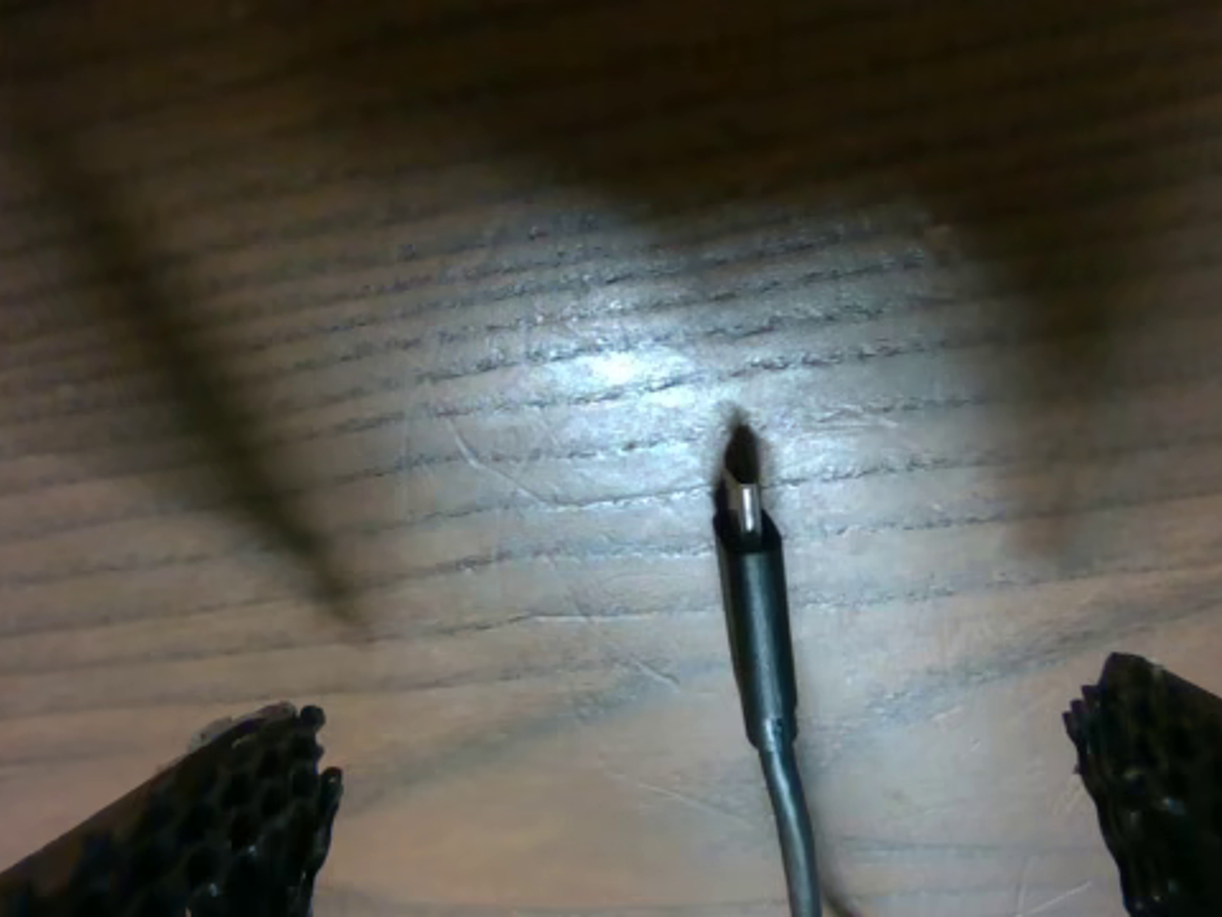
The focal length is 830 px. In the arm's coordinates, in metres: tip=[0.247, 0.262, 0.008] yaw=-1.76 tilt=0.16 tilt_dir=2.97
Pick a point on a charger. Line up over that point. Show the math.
Charger: at (752, 612)
Going straight down, the gripper lands at: (671, 635)
Gap right in the image ~ 0.010 m
Gap up in the image ~ 0.006 m
Image right, in the arm's axes = (cos(yaw), sin(yaw)) = (cos(-1.76), sin(-1.76)) = (-0.188, -0.982)
Image up, in the arm's axes = (-sin(yaw), cos(yaw)) = (0.982, -0.188)
Move = gap right * image right + gap up * image up = 0.010 * (-0.188, -0.982) + 0.006 * (0.982, -0.188) = (0.004, -0.011) m
Target = tip + move = (0.247, 0.262) + (0.004, -0.011) = (0.251, 0.251) m
Distance to move = sqrt(0.004**2 + (-0.011)**2) = 0.012 m
Lined up before the move (within 0.02 m)? 0.012 < 0.02, so yes
